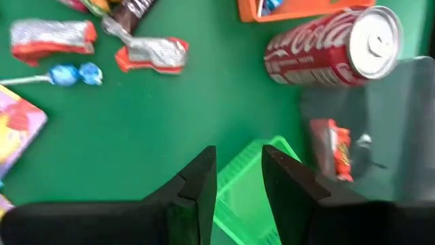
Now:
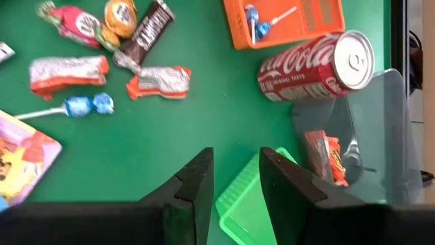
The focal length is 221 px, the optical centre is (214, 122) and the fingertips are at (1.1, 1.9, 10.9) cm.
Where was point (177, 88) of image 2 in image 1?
[171, 62]
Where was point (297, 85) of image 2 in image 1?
[304, 68]
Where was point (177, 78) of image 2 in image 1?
[171, 52]
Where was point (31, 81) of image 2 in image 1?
[12, 45]
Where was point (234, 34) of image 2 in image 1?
[241, 4]
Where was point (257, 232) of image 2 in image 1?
[250, 218]
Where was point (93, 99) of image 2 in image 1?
[79, 68]
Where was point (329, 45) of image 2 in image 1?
[346, 23]
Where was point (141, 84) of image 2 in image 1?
[131, 56]
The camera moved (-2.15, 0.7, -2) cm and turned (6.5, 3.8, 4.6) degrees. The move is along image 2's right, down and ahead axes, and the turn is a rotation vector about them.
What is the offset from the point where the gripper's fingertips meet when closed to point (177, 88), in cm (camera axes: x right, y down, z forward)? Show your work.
In image 1: (171, 62)
Lens distortion: small
Corrected for the turn = (171, 62) rotated by (-6.5, -3.8, -4.6) degrees = (153, 92)
Parallax in x = 153 - 177 = -24 px
Pixels from centre = 153 - 214 = -61 px
Depth = (focal length * move right - pixels from centre * move ahead) / parallax = (221 * (-2.15) - (-61) * (-2)) / (-24) = (-475.15 - 122) / (-24) = -597.15 / (-24) = 24.9 cm
Right of the camera = (x - centre x) * depth / focal length = (177 - 214) * 24.9 / 221 = -4.2 cm
Down from the camera = (y - centre y) * depth / focal length = (88 - 122) * 24.9 / 221 = -3.8 cm
Offset = (right, down, depth) - fingertips = (-4.2, -3.8, 24.9) - (1.1, 1.9, 10.9) = (-5.3, -5.7, 14.0) cm
Between the fingers? no
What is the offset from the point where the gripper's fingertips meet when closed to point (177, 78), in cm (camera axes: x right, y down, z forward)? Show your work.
In image 1: (171, 52)
Lens distortion: small
Corrected for the turn = (171, 52) rotated by (-6.5, -3.8, -4.6) degrees = (153, 82)
Parallax in x = 153 - 177 = -24 px
Pixels from centre = 153 - 214 = -61 px
Depth = (focal length * move right - pixels from centre * move ahead) / parallax = (221 * (-2.15) - (-61) * (-2)) / (-24) = (-475.15 - 122) / (-24) = -597.15 / (-24) = 24.9 cm
Right of the camera = (x - centre x) * depth / focal length = (177 - 214) * 24.9 / 221 = -4.2 cm
Down from the camera = (y - centre y) * depth / focal length = (78 - 122) * 24.9 / 221 = -5.0 cm
Offset = (right, down, depth) - fingertips = (-4.2, -5.0, 24.9) - (1.1, 1.9, 10.9) = (-5.3, -6.9, 14.0) cm
Between the fingers? no
